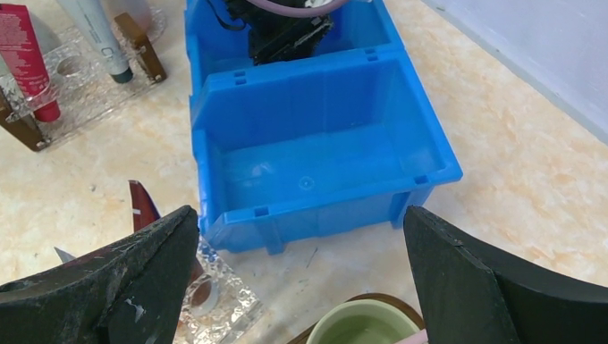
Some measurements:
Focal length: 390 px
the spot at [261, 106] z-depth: 411 millimetres
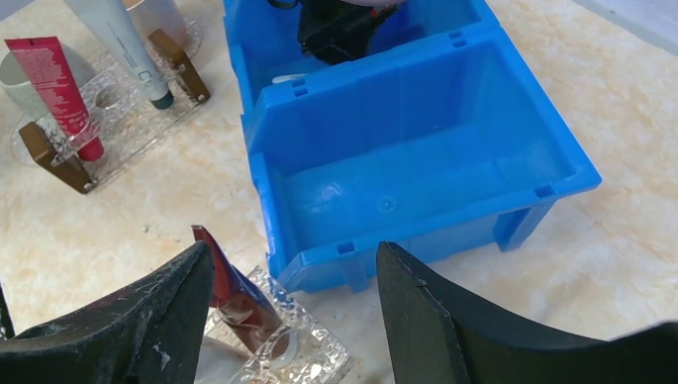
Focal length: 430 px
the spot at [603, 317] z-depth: 353 millimetres
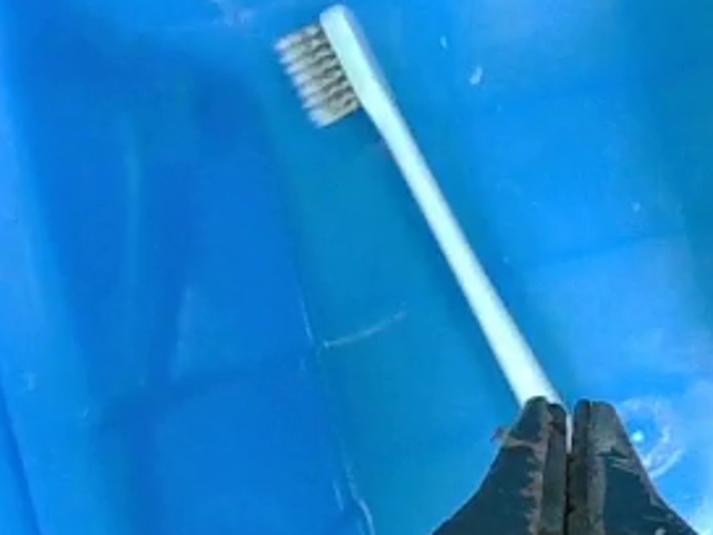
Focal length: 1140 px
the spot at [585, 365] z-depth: 243 millimetres
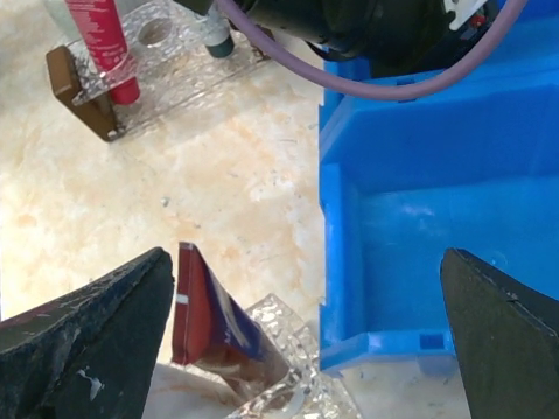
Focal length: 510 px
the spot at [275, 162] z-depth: 433 millimetres
